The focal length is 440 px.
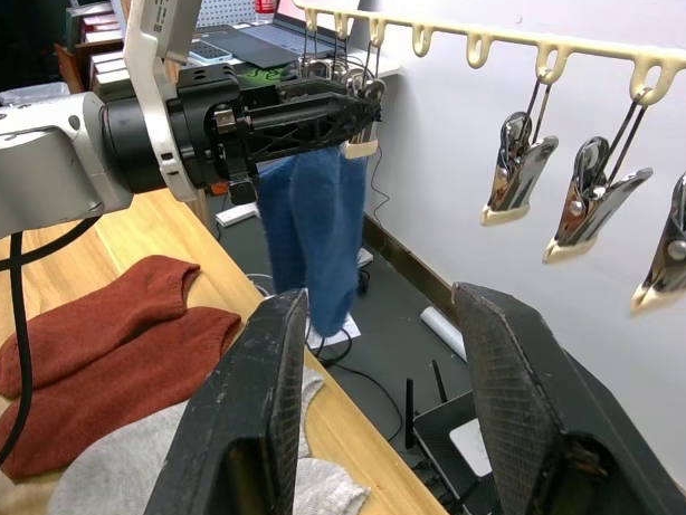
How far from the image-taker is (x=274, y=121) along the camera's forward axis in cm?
20.5

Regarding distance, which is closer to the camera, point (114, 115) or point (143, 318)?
point (114, 115)

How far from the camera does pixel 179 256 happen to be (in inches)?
17.77

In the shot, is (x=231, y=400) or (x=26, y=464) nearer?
(x=231, y=400)

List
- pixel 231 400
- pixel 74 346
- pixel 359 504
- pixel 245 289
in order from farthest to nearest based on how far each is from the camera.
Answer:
pixel 245 289
pixel 74 346
pixel 359 504
pixel 231 400

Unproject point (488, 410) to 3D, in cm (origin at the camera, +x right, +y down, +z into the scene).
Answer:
(2.8, 2.9, 8.3)

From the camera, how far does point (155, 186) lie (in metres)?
0.224

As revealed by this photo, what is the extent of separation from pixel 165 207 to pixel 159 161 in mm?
342

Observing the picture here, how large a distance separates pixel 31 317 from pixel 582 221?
0.422m

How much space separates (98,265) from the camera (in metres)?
0.441

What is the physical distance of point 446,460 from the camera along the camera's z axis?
0.915 m

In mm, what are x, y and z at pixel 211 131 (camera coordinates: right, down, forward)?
(-62, -60, 205)

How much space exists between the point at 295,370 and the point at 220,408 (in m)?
0.020

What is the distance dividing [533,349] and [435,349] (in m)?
1.132

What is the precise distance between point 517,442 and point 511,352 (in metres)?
0.014

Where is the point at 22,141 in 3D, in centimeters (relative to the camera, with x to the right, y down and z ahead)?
(-13.6, -4.9, 18.2)

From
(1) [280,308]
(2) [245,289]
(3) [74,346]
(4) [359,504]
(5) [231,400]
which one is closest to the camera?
(5) [231,400]

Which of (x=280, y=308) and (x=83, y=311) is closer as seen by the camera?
(x=280, y=308)

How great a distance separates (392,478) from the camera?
294 mm

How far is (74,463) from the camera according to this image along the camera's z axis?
287 mm

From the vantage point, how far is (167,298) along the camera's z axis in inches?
15.38

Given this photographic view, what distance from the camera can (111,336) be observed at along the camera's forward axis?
0.357 m

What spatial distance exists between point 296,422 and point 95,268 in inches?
16.94
